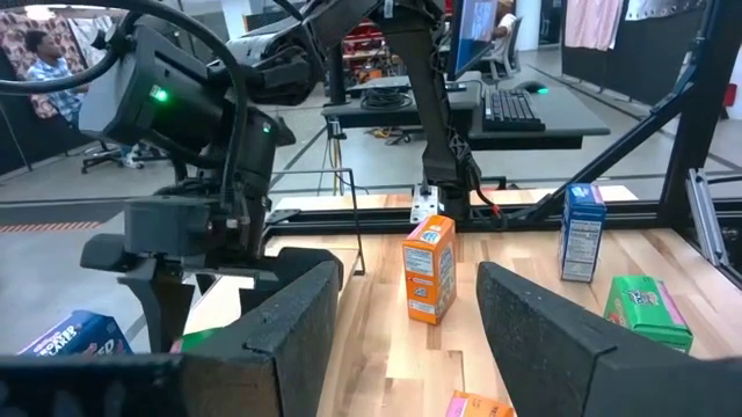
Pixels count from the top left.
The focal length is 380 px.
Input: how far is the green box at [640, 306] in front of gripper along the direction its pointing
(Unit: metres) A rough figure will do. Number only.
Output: 0.17
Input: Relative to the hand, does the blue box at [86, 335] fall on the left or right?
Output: left
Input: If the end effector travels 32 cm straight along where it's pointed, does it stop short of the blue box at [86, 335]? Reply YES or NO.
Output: NO
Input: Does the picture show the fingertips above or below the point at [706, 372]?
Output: above
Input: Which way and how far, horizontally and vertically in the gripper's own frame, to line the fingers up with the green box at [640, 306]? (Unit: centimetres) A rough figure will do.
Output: right 21 and down 13
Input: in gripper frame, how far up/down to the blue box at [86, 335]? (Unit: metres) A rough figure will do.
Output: down 0.14
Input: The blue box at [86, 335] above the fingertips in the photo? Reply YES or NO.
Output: NO
